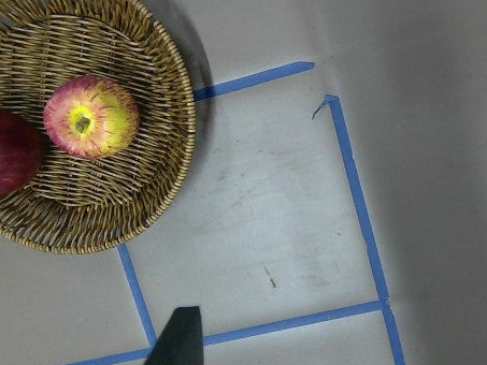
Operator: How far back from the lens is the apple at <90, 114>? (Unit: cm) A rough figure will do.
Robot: 39cm
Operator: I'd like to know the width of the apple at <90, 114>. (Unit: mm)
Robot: 69mm
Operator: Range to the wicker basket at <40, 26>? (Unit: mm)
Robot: 421mm
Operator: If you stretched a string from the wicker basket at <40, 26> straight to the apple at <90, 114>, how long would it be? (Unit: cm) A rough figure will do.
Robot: 10cm
